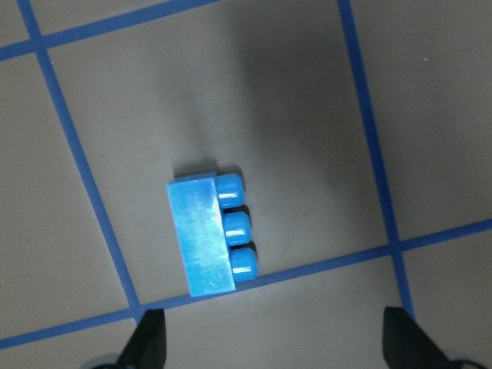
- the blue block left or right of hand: left
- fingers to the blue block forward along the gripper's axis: 0.12 metres
